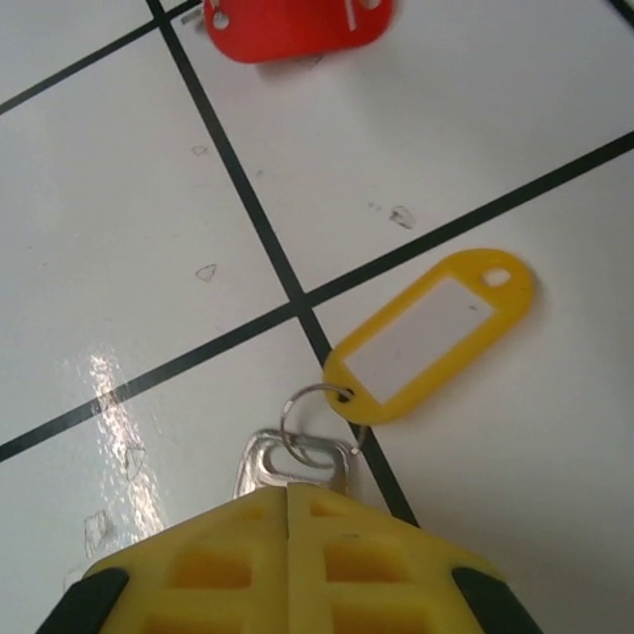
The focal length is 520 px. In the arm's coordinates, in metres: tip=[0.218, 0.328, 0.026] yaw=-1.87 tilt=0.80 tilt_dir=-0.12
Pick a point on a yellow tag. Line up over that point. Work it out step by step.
Yellow tag: pixel (429, 337)
Spot straight below the gripper: (303, 512)
Error right in the image ~ 0.029 m
Error up in the image ~ 0.035 m
Image right, in the arm's axes = (cos(yaw), sin(yaw)) = (cos(-1.87), sin(-1.87)) = (-0.295, -0.956)
Image up, in the arm's axes = (-sin(yaw), cos(yaw)) = (0.956, -0.295)
Move = error right * image right + error up * image up = 0.029 * (-0.295, -0.956) + 0.035 * (0.956, -0.295) = (0.025, -0.038) m
Target = tip + move = (0.218, 0.328) + (0.025, -0.038) = (0.243, 0.290) m
Length of the move = sqrt(0.025**2 + (-0.038)**2) = 0.045 m
Lined up already (within 0.02 m)? 0.045 >= 0.02, so no
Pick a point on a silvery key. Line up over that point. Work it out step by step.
Silvery key: pixel (262, 462)
Spot straight below the gripper: (303, 512)
Error right in the image ~ -0.010 m
Error up in the image ~ 0.011 m
Image right, in the arm's axes = (cos(yaw), sin(yaw)) = (cos(-1.87), sin(-1.87)) = (-0.295, -0.956)
Image up, in the arm's axes = (-sin(yaw), cos(yaw)) = (0.956, -0.295)
Move = error right * image right + error up * image up = -0.010 * (-0.295, -0.956) + 0.011 * (0.956, -0.295) = (0.013, 0.006) m
Target = tip + move = (0.218, 0.328) + (0.013, 0.006) = (0.231, 0.334) m
Length of the move = sqrt(0.013**2 + 0.006**2) = 0.014 m
Lined up already (within 0.02 m)? 0.014 < 0.02, so yes
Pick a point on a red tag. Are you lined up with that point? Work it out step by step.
Red tag: pixel (297, 24)
Spot straight below the gripper: (303, 512)
Error right in the image ~ 0.004 m
Error up in the image ~ 0.119 m
Image right, in the arm's axes = (cos(yaw), sin(yaw)) = (cos(-1.87), sin(-1.87)) = (-0.295, -0.956)
Image up, in the arm's axes = (-sin(yaw), cos(yaw)) = (0.956, -0.295)
Move = error right * image right + error up * image up = 0.004 * (-0.295, -0.956) + 0.119 * (0.956, -0.295) = (0.113, -0.039) m
Target = tip + move = (0.218, 0.328) + (0.113, -0.039) = (0.331, 0.289) m
Length of the move = sqrt(0.113**2 + (-0.039)**2) = 0.120 m
Lined up (within 0.02 m)? 0.120 >= 0.02, so no
